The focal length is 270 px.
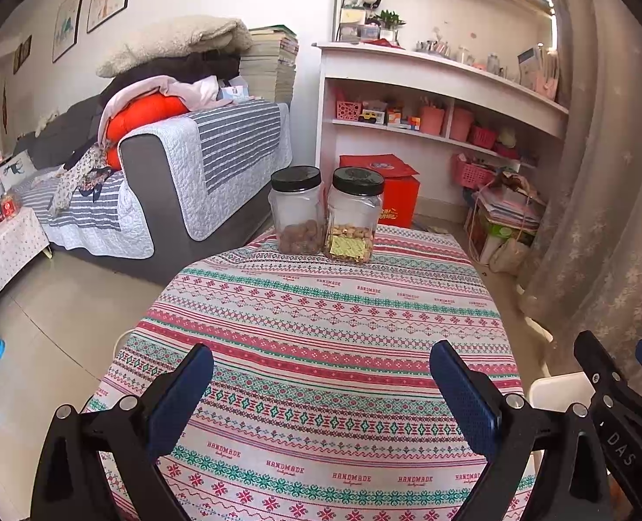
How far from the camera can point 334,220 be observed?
19.10 inches

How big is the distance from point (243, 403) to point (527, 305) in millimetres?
920

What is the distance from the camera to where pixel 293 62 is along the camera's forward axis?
3.147 feet

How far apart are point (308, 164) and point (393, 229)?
0.807m

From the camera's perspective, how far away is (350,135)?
1.182 metres

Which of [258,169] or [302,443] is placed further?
[258,169]

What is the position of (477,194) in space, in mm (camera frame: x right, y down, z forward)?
(642, -276, 952)

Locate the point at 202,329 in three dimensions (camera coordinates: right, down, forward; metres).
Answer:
(-0.178, 0.101, 0.366)

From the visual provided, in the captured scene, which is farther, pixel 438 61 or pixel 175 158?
pixel 438 61

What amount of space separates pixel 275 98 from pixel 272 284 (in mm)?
819

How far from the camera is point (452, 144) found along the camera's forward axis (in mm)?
1099

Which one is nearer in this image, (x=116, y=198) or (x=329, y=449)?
(x=329, y=449)

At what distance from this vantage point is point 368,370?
331 millimetres

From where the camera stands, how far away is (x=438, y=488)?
19.5cm

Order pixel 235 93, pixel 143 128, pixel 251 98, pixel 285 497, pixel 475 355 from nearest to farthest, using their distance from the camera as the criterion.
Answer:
pixel 285 497
pixel 475 355
pixel 143 128
pixel 235 93
pixel 251 98

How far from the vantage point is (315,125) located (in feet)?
3.808

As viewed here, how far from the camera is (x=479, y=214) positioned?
985 mm

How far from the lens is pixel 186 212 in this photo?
0.572m

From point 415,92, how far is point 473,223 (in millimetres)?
630

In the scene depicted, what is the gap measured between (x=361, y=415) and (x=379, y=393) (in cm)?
3.9

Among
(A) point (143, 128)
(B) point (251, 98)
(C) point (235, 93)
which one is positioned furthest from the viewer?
(B) point (251, 98)

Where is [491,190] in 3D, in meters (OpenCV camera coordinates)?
(0.680, -0.288, 0.893)

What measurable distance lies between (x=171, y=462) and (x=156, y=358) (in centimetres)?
15.6
